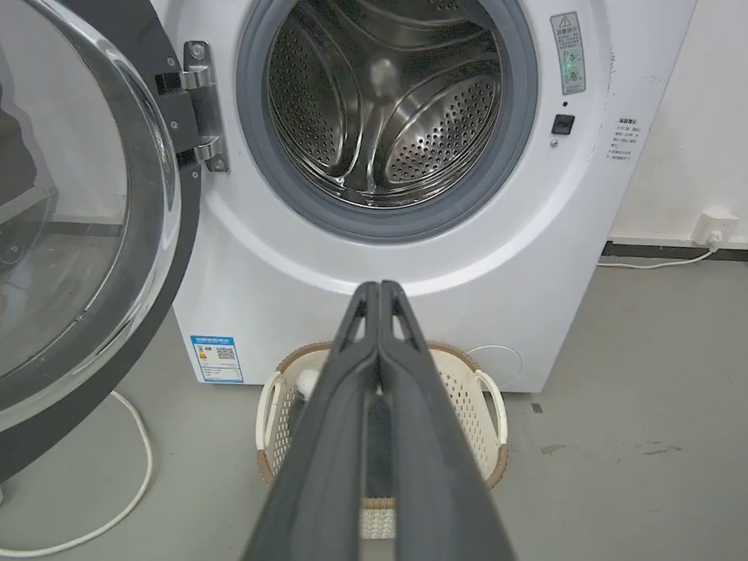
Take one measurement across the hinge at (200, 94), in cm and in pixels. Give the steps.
Actual size ≈ 13.9 cm
Endpoints: (191, 41), (214, 171)
Apparent size = √((214 - 191)² + (171 - 41)²) = 132 px
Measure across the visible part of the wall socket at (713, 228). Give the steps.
Actual size ≈ 11.5 cm
Endpoints: (706, 245), (724, 208)
Apparent size = √((724 - 706)² + (245 - 208)²) = 41 px
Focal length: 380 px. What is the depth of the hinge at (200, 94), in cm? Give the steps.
Distance from the camera = focal length · actual size / apparent size = 380 · 13.9 / 132 = 40.0 cm
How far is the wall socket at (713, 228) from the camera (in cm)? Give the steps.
Distance from the camera = focal length · actual size / apparent size = 380 · 11.5 / 41 = 106.6 cm
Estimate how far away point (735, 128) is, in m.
0.932
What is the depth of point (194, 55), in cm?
39.2
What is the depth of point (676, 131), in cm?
93.6
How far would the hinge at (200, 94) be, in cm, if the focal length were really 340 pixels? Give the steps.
Distance from the camera = focal length · actual size / apparent size = 340 · 13.9 / 132 = 35.8 cm
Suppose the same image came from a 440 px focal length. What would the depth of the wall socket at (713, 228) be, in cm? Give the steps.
Distance from the camera = focal length · actual size / apparent size = 440 · 11.5 / 41 = 123.4 cm
